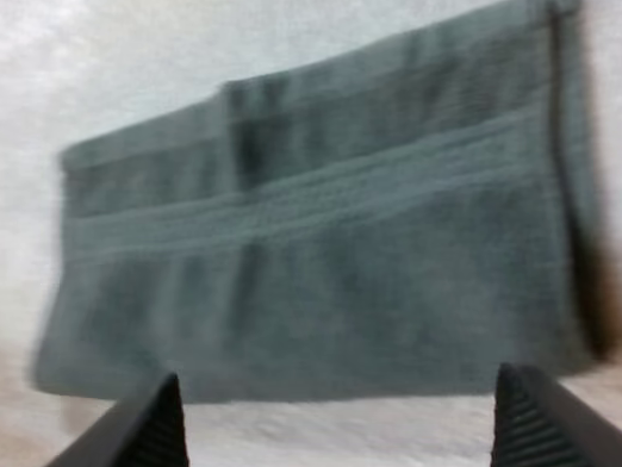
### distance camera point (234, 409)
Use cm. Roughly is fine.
33 cm.

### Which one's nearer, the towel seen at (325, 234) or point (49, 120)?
The towel seen at (325, 234).

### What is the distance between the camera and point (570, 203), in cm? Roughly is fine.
25 cm.

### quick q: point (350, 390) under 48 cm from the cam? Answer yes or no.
Yes.

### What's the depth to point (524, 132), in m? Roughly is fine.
0.26 m.

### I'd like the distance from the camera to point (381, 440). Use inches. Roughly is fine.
11 in.

